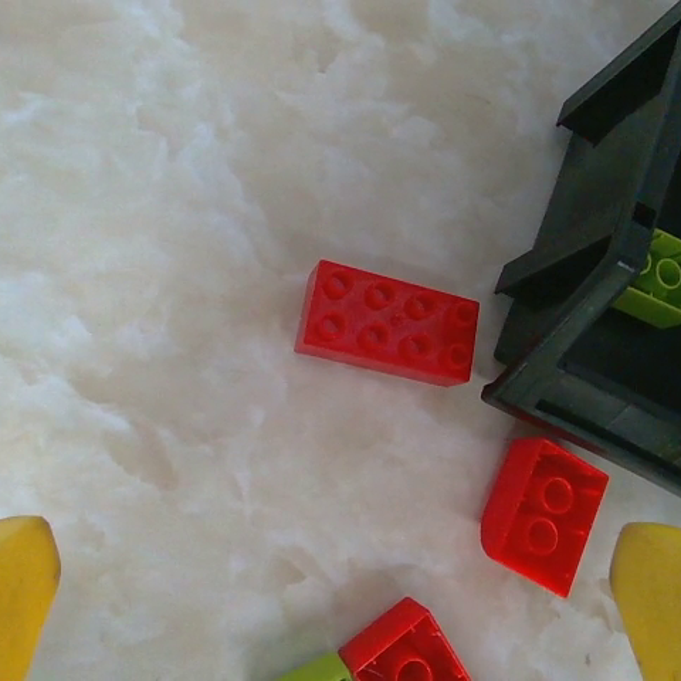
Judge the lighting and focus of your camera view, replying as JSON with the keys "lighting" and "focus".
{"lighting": "adequate", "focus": "mostly sharp"}
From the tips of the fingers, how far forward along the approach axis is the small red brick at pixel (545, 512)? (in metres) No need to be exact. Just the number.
0.09
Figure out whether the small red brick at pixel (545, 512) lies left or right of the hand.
right
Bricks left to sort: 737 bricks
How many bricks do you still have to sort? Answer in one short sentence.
I still have 737 bricks to sort.
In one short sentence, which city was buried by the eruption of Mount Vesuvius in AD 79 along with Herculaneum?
Pompeii was buried by that eruption.
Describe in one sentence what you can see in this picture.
Red and lime-green toy bricks are on and around a pale marbled surface, with a black plastic bin at the right and yellow gripper fingertips at the lower edges.
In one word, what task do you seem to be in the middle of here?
Sorting
